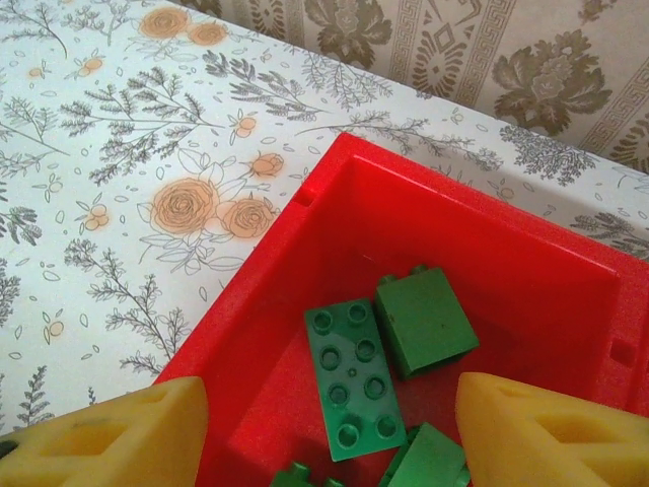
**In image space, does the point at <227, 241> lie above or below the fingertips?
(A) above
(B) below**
A

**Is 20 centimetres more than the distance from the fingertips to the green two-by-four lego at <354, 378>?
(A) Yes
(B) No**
A

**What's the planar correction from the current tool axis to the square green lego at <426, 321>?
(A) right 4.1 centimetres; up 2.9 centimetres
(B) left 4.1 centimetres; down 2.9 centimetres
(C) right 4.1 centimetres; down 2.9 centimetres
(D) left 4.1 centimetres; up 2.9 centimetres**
C

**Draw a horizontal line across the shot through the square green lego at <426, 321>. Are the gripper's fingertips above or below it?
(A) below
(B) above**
A

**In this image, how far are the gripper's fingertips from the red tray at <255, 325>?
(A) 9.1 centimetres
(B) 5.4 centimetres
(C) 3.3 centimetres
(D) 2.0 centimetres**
B

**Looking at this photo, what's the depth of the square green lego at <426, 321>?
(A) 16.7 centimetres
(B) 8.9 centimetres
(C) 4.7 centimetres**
A

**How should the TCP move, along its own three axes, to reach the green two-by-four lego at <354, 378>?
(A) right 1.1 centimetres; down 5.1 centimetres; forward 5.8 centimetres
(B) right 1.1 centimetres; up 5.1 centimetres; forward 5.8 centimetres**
A

